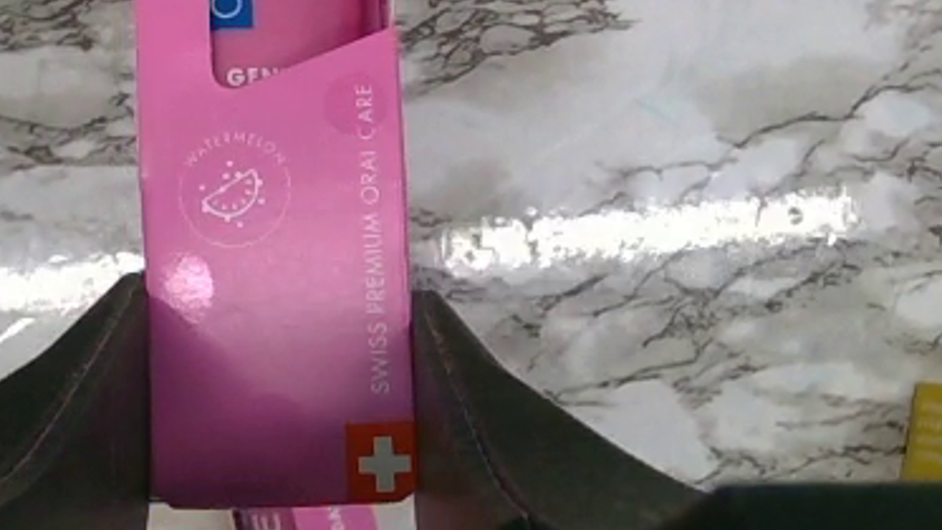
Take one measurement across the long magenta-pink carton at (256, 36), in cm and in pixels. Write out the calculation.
Actual size ~ 3.5 cm
Edges: (137, 41), (392, 31)
Size in the image = sqrt((392 - 137)**2 + (41 - 31)**2) = 255 px
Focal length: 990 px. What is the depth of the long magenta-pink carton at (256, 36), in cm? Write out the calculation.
Distance = focal length * actual size / size in the image = 990 * 3.5 / 255 = 13.6 cm
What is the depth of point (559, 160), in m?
0.276
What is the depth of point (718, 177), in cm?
27.8
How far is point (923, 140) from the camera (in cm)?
28.4
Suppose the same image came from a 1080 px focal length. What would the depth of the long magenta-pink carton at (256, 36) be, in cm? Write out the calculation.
Distance = focal length * actual size / size in the image = 1080 * 3.5 / 255 = 14.8 cm
